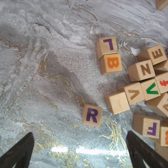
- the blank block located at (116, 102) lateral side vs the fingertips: Right.
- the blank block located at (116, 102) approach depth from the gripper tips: 2.6 in.
